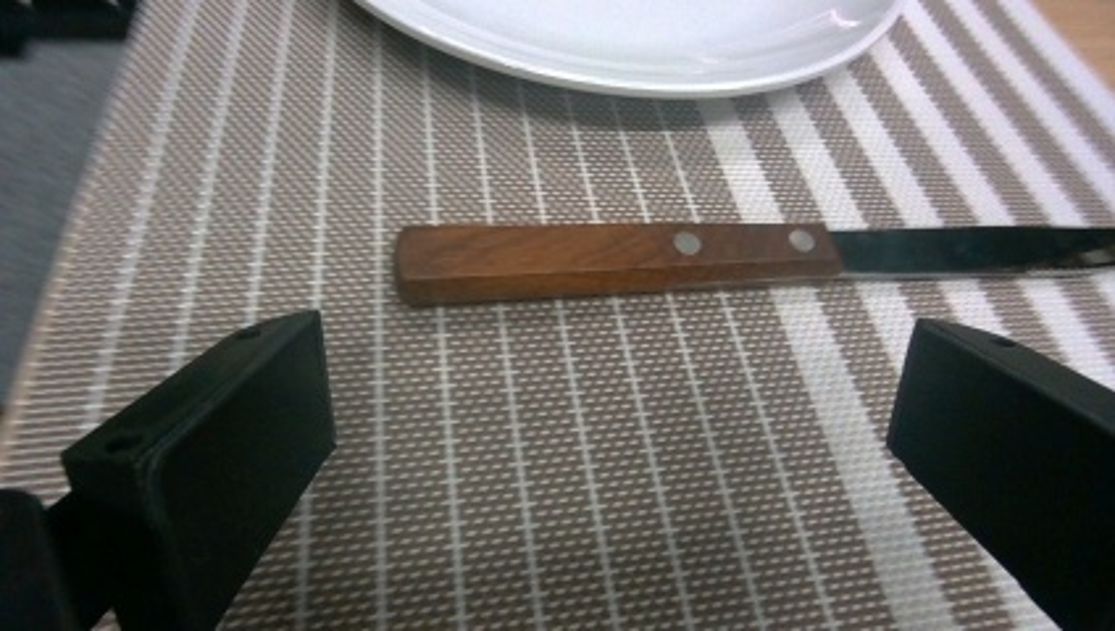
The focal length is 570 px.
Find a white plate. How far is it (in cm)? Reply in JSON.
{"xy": [666, 48], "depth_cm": 17.2}
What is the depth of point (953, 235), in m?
0.14
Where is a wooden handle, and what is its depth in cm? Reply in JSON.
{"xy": [461, 264], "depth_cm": 11.9}
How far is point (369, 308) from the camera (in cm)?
12.1
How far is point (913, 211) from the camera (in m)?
0.15
